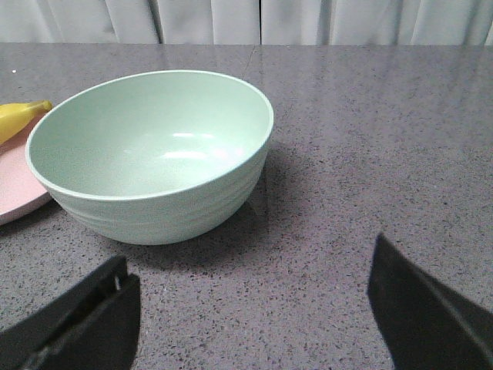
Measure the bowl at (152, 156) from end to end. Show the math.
Physical span: about 17.5 cm
Edges: (26, 157), (265, 157)
Span in pixels = 265 - 26 = 239 px
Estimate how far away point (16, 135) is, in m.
0.478
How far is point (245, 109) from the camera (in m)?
0.368
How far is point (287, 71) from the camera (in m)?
0.612
